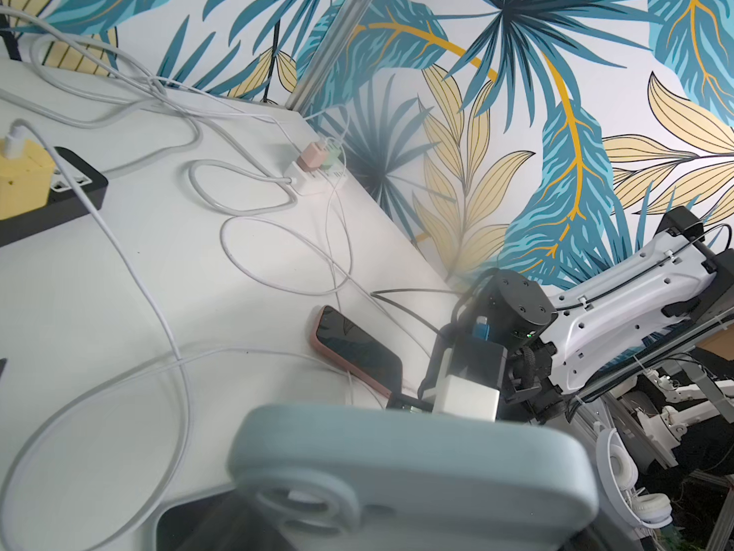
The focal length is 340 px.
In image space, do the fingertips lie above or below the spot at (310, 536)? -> The fingertips appear above the spot at (310, 536) in the camera image.
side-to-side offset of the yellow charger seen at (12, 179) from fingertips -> Roughly 27.0 cm left.
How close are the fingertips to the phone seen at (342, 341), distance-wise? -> Roughly 36.6 cm.
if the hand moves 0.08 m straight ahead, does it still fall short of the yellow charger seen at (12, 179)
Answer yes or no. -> yes
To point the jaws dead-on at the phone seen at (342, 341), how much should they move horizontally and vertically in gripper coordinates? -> Move 8.5 cm left and 17.7 cm down.
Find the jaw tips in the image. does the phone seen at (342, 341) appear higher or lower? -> In the image, the phone seen at (342, 341) appears higher than the jaw tips.
